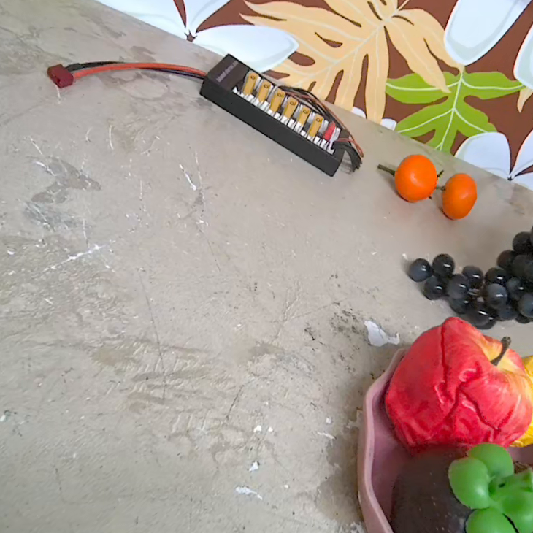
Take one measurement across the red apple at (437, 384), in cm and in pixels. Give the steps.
Physical size ≈ 7.2 cm
Opposite edges: (388, 388), (528, 378)
Size in the image = √((528 − 388)² + (388 − 378)²) = 140 px
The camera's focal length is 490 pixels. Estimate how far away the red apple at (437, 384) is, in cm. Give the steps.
Depth = focal length × physical size / size in the image = 490 × 7.2 / 140 = 25.2 cm
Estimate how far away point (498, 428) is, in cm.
24.7
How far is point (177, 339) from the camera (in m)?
0.264
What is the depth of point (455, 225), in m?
0.528
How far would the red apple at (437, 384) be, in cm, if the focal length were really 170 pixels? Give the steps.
Depth = focal length × physical size / size in the image = 170 × 7.2 / 140 = 8.7 cm
